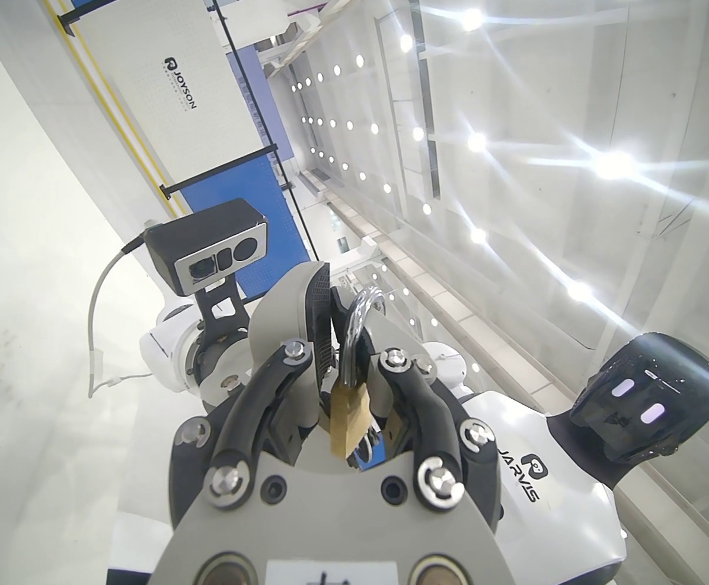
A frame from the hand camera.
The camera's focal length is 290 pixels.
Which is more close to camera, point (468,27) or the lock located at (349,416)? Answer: The lock located at (349,416).
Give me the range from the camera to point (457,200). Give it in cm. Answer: Roughly 451.1 cm.
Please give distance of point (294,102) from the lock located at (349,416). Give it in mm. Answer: Roughly 8075 mm.
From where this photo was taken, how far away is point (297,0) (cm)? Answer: Roughly 407.0 cm.
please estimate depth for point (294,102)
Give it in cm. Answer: Roughly 661.0 cm.
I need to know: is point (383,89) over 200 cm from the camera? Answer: Yes.
